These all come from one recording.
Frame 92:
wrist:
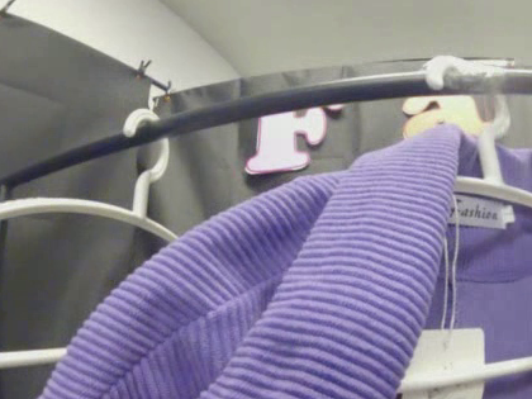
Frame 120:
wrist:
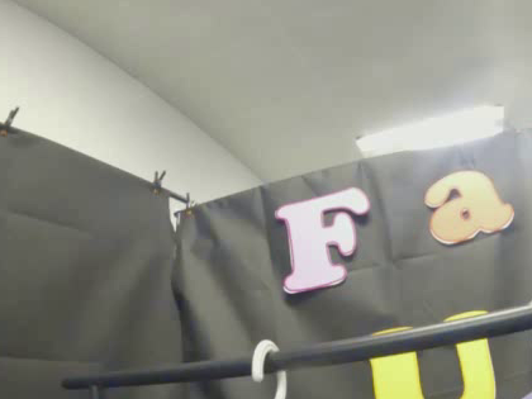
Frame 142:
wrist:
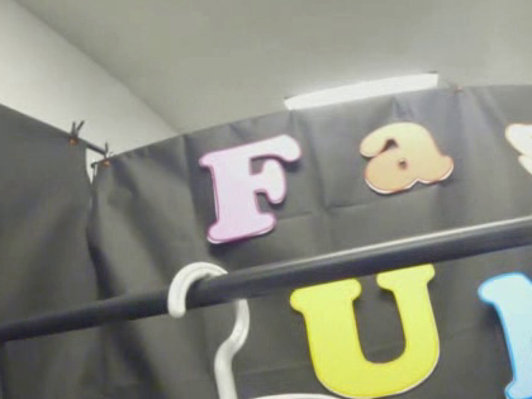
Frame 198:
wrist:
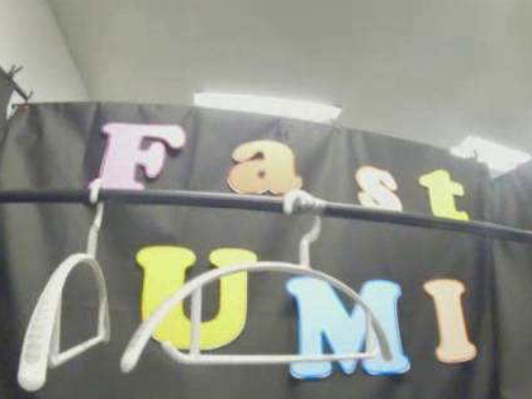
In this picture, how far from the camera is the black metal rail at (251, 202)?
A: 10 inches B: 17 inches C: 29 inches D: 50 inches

B

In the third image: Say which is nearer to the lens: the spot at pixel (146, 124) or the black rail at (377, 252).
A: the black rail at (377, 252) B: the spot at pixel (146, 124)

A

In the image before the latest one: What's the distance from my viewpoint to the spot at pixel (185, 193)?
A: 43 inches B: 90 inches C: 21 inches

A

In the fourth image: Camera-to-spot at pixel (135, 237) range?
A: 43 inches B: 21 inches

A

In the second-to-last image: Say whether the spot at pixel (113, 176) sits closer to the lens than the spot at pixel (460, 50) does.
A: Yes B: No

A

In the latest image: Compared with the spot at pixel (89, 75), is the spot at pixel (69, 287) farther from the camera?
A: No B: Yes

A

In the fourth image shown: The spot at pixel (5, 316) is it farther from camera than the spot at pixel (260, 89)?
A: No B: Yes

A

